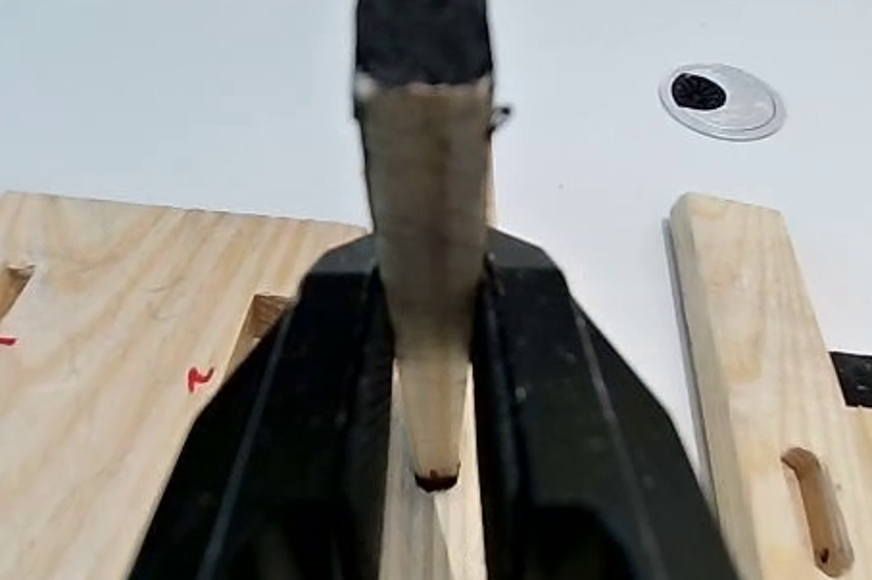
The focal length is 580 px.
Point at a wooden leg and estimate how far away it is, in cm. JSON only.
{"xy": [425, 175], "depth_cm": 5.8}
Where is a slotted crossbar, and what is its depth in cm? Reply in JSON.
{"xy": [775, 356], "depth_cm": 17.9}
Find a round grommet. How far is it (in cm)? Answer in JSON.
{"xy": [723, 96], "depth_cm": 29.3}
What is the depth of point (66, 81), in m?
0.299
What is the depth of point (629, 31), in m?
0.331
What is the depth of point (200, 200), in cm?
24.6
